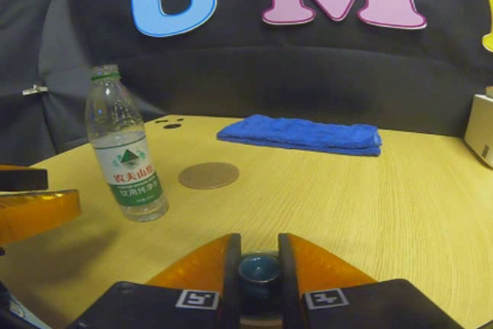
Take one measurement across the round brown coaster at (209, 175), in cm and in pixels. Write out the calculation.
Physical size ≈ 10.9 cm
Edges: (178, 175), (239, 175)
Size in the image = 239 - 178 = 61 px
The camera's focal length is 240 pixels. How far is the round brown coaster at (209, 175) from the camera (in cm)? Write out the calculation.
Distance = focal length × physical size / size in the image = 240 × 10.9 / 61 = 42.9 cm
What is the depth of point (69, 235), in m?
0.243
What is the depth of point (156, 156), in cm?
50.5
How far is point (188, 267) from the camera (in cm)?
9.6
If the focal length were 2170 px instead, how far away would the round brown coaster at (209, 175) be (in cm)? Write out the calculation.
Distance = focal length × physical size / size in the image = 2170 × 10.9 / 61 = 387.8 cm
